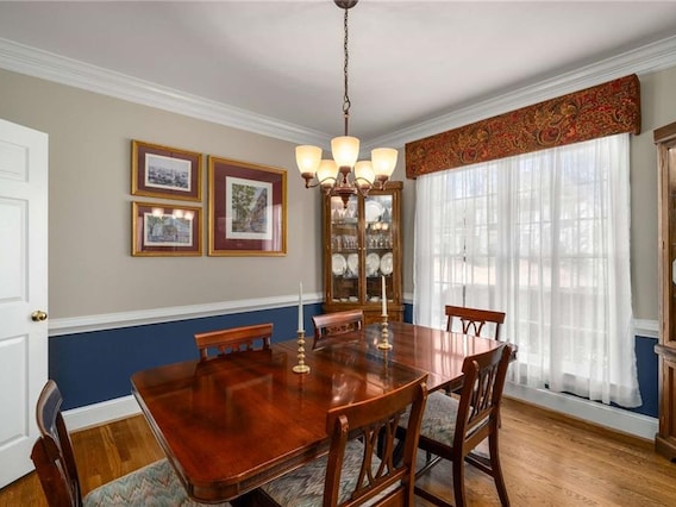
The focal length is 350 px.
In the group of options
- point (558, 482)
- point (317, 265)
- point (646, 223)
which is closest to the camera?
point (558, 482)

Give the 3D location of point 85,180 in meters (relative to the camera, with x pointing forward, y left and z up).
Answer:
(2.59, 1.85, 0.54)

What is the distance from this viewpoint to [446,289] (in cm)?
343

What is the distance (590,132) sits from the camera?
8.05 ft

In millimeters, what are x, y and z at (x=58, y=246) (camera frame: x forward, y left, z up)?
(2491, 1961, 46)

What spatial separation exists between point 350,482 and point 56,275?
246cm

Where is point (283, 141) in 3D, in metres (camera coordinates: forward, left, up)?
(3.69, 0.57, 1.19)

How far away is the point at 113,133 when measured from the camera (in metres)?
2.71

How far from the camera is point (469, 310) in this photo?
8.52ft

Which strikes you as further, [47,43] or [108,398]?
[108,398]

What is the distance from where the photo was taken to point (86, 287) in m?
2.60

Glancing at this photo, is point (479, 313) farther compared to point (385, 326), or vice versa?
point (479, 313)

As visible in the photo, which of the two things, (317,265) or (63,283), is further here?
(317,265)

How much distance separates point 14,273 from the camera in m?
2.09

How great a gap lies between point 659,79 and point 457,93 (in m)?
1.31

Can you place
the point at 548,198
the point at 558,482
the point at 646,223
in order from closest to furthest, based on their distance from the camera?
the point at 558,482 → the point at 646,223 → the point at 548,198

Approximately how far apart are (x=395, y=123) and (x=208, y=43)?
1.97 m

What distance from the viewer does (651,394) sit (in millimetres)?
2307

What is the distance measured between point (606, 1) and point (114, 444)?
403 cm

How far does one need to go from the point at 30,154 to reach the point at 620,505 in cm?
386

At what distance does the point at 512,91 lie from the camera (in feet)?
9.31

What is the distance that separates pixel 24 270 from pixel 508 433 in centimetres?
336

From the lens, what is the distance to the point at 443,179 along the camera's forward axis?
3.47 meters
